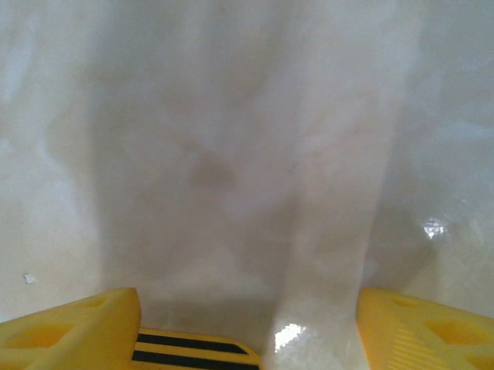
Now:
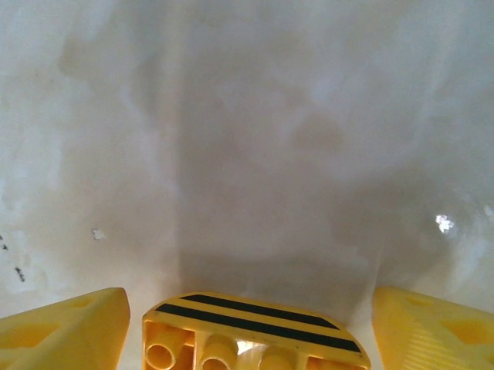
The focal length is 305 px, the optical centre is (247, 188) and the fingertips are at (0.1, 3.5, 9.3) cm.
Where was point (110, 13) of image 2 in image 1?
[23, 78]
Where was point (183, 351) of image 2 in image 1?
out of view
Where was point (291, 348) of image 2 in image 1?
out of view
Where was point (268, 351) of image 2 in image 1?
out of view
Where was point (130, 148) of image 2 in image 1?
[50, 196]
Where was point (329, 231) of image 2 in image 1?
[234, 262]
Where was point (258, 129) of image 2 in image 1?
[160, 173]
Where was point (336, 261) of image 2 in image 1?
[243, 290]
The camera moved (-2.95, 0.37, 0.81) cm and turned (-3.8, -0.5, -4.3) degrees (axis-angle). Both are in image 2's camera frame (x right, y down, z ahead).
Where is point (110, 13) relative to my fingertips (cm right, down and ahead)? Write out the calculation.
Match in image 1: (23, 78)
Lens distortion: small
Corrected for the turn = (23, 78) rotated by (3.8, 0.5, 4.3) degrees = (31, 38)
Parallax in x = 31 - 110 = -79 px
Pixels from centre = 31 - 247 = -216 px
Depth = (focal length × move right - pixels from centre × move ahead) / parallax = (305 × (-2.95) - (-216) × 0.81) / (-79) = (-899.75 - (-174.96)) / (-79) = -724.79 / (-79) = 9.2 cm
Right of the camera = (x - centre x) × depth / focal length = (110 - 247) × 9.2 / 305 = -4.1 cm
Down from the camera = (y - centre y) × depth / focal length = (13 - 188) × 9.2 / 305 = -5.3 cm
Offset = (right, down, depth) - fingertips = (-4.1, -5.3, 9.2) - (0.1, 3.5, 9.3) = (-4.2, -8.8, -0.1) cm
Between the fingers? no
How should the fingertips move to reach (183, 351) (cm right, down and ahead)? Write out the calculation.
Match in image 1: out of view, so can't triangulate
Depth ≈ 8.7 cm
Right of the camera = (x - centre x) × depth / focal length = (183 - 247) × 8.7 / 305 = -1.8 cm
Down from the camera = (y - centre y) × depth / focal length = (351 - 188) × 8.7 / 305 = 4.6 cm
Offset = (right, down, depth) - fingertips = (-1.8, 4.6, 8.7) - (0.1, 3.5, 9.3) = (-1.9, 1.1, -0.6) cm
Between the fingers? yes
